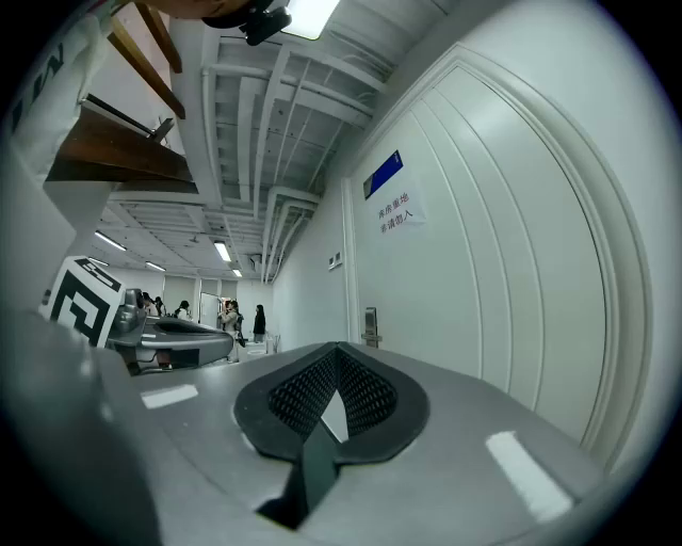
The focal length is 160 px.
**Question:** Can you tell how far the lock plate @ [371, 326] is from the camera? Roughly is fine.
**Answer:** About 728 millimetres.

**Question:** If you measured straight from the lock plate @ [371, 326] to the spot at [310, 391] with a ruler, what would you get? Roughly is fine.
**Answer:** ~705 millimetres

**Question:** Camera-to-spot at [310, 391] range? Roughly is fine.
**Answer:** 73 millimetres or so.

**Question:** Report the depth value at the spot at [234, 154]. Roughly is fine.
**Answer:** It's roughly 1171 millimetres from the lens.

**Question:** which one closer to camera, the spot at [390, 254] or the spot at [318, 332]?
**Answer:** The spot at [390, 254] is the nearer one.

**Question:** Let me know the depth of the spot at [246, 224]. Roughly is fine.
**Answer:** The spot at [246, 224] sits about 2283 millimetres away.

